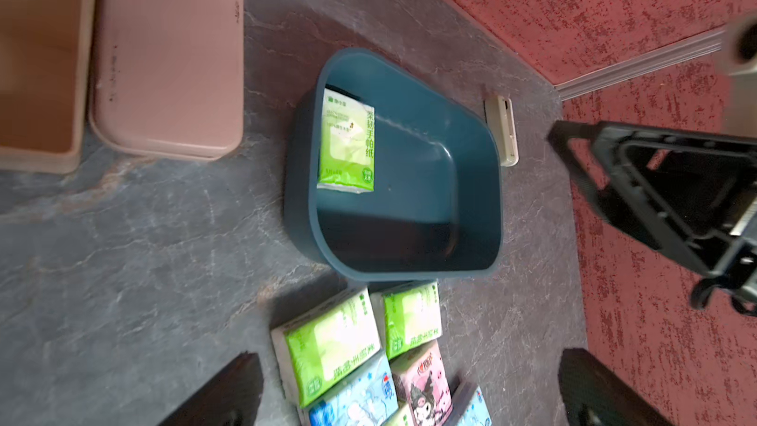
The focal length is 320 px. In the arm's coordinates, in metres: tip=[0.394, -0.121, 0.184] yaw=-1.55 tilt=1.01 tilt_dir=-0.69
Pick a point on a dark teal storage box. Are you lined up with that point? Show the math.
Dark teal storage box: pixel (416, 230)
Where the gripper would land, going straight down: (227, 311)
Gap right in the image ~ 0.180 m
Gap up in the image ~ 0.062 m
Image right, in the arm's axes = (cos(yaw), sin(yaw)) = (cos(-1.55), sin(-1.55)) = (0.021, -1.000)
Image up, in the arm's axes = (-sin(yaw), cos(yaw)) = (1.000, 0.021)
Move = gap right * image right + gap up * image up = 0.180 * (0.021, -1.000) + 0.062 * (1.000, 0.021) = (0.066, -0.179) m
Goal = tip + move = (0.394, -0.121) + (0.066, -0.179) = (0.460, -0.300) m
Length of the move = sqrt(0.066**2 + (-0.179)**2) = 0.191 m
Lined up (within 0.02 m)? 0.191 >= 0.02, so no
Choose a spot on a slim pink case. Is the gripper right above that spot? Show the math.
Slim pink case: pixel (168, 103)
Where the gripper would land, going straight down: (227, 311)
Gap right in the image ~ -0.052 m
Gap up in the image ~ 0.112 m
Image right, in the arm's axes = (cos(yaw), sin(yaw)) = (cos(-1.55), sin(-1.55)) = (0.021, -1.000)
Image up, in the arm's axes = (-sin(yaw), cos(yaw)) = (1.000, 0.021)
Move = gap right * image right + gap up * image up = -0.052 * (0.021, -1.000) + 0.112 * (1.000, 0.021) = (0.111, 0.054) m
Goal = tip + move = (0.394, -0.121) + (0.111, 0.054) = (0.505, -0.067) m
Length of the move = sqrt(0.111**2 + 0.054**2) = 0.123 m
Lined up (within 0.02 m)? 0.123 >= 0.02, so no
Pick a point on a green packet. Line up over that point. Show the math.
Green packet: pixel (348, 117)
Where the gripper would land, going straight down: (227, 311)
Gap right in the image ~ 0.065 m
Gap up in the image ~ 0.141 m
Image right, in the arm's axes = (cos(yaw), sin(yaw)) = (cos(-1.55), sin(-1.55)) = (0.021, -1.000)
Image up, in the arm's axes = (-sin(yaw), cos(yaw)) = (1.000, 0.021)
Move = gap right * image right + gap up * image up = 0.065 * (0.021, -1.000) + 0.141 * (1.000, 0.021) = (0.142, -0.062) m
Goal = tip + move = (0.394, -0.121) + (0.142, -0.062) = (0.536, -0.183) m
Length of the move = sqrt(0.142**2 + (-0.062)**2) = 0.155 m
Lined up before the move (within 0.02 m)? 0.155 >= 0.02, so no
